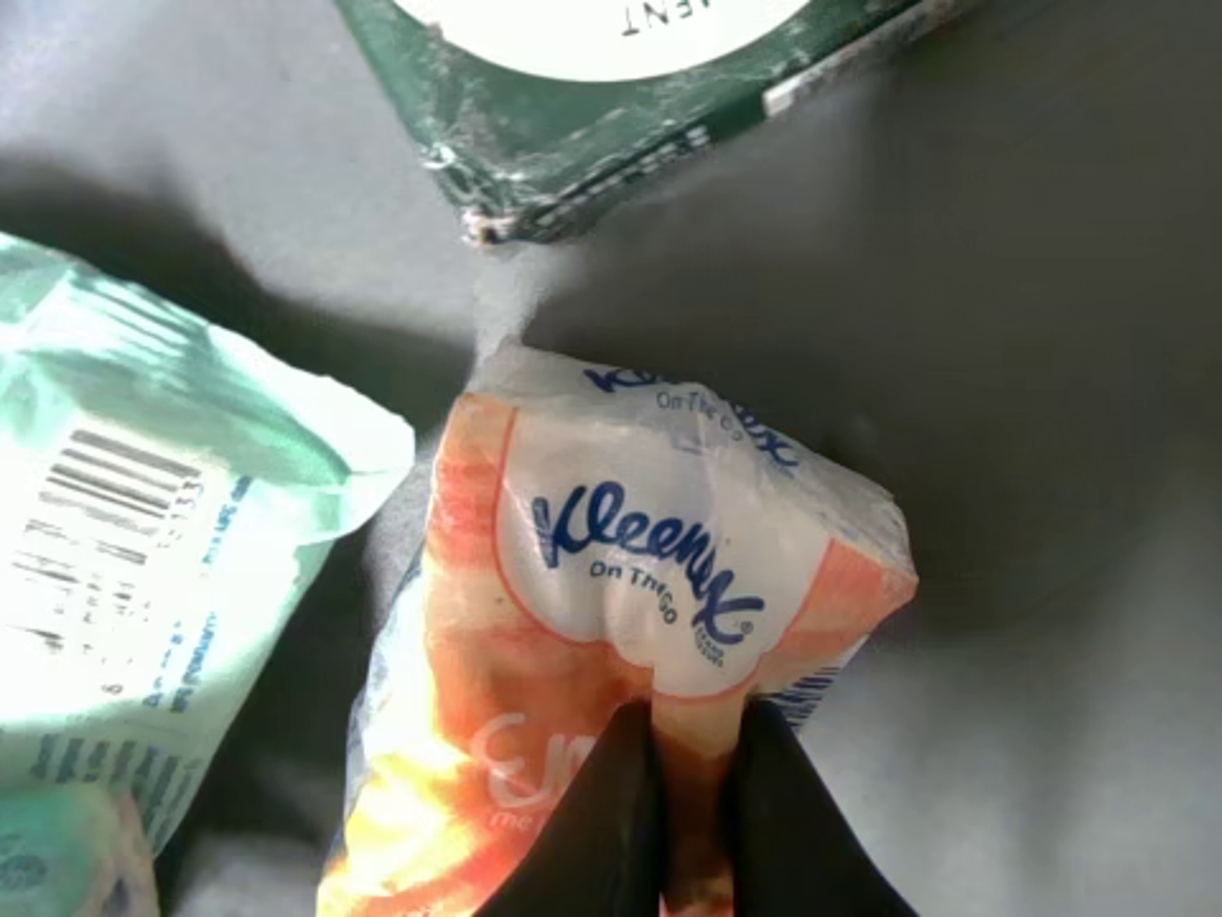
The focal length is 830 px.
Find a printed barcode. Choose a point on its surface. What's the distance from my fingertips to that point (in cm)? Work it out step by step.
Where the fingertips would meet: pixel (676, 752), depth ≈ 9.5 cm
Printed barcode: pixel (120, 492), depth ≈ 8.5 cm
Forward = object depth − fingertip depth = 8.5 − 9.5 = -1.0 cm
Right of the fingertips ≈ -5.7 cm
Down from the fingertips ≈ -3.0 cm
Straight-line distance = √(forward² + right² + down²) = √((-1.0)² + (-5.7)² + (-3.0)²) = 6.5 cm
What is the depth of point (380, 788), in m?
0.09
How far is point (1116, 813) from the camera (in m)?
0.11
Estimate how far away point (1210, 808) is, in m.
0.11
